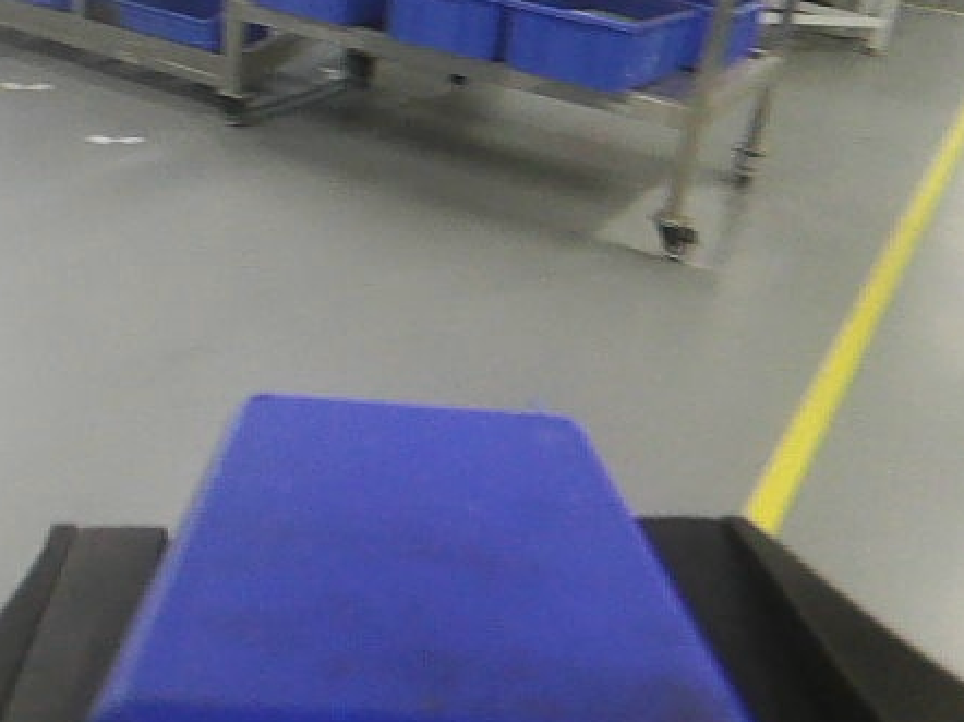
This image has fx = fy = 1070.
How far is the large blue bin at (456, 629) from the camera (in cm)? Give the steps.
Physical size ≈ 4.2 cm
Opposite edges: (131, 629), (694, 629)
Apparent size = 694 − 131 = 563 px
Depth = focal length × physical size / apparent size = 1070 × 4.2 / 563 = 8.0 cm
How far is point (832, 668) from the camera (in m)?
0.086
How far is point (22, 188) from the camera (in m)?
2.759
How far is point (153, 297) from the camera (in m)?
2.279
